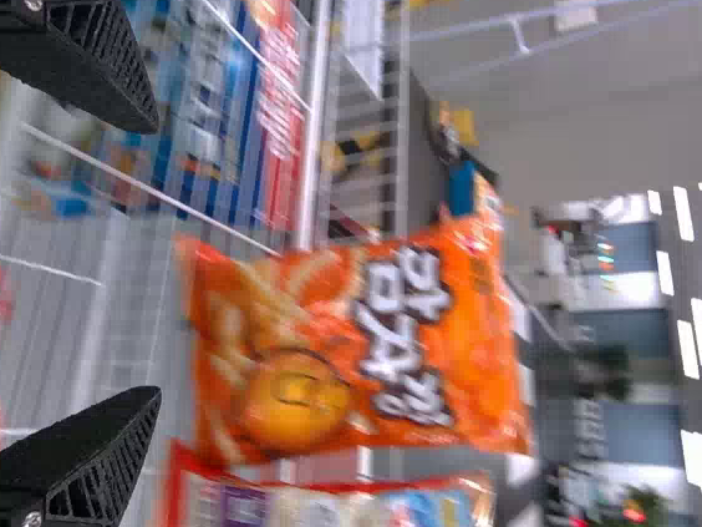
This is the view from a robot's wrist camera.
Where along the depth axis is pixel (309, 96), counting from the camera? Tell me briefly. About 49.3 centimetres from the camera.
Where along the depth axis is pixel (407, 436), counting from the camera? Tell me briefly. About 31.7 centimetres from the camera.
Where along the depth axis is pixel (385, 437), counting from the camera? Tell me briefly. About 31.6 centimetres from the camera.
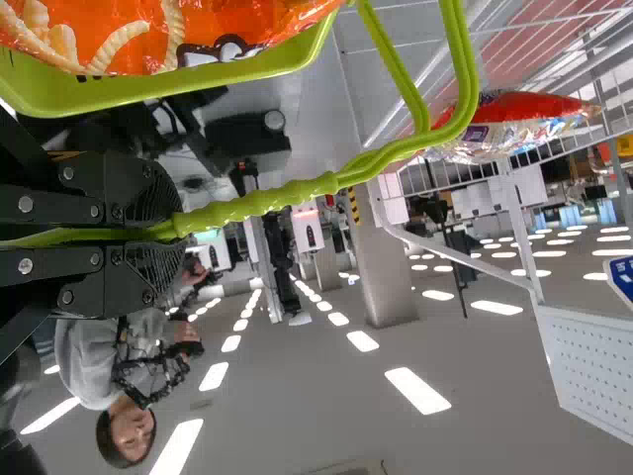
Where along the depth axis is pixel (198, 191), counting from the camera? Tell me briefly. About 427.9 centimetres from the camera.
Where along the depth axis is pixel (287, 103), counting from the camera? Tell me briefly. About 264.3 centimetres from the camera.
Where along the depth axis is pixel (363, 143), counting from the camera? Tell me briefly. About 67.5 centimetres from the camera.
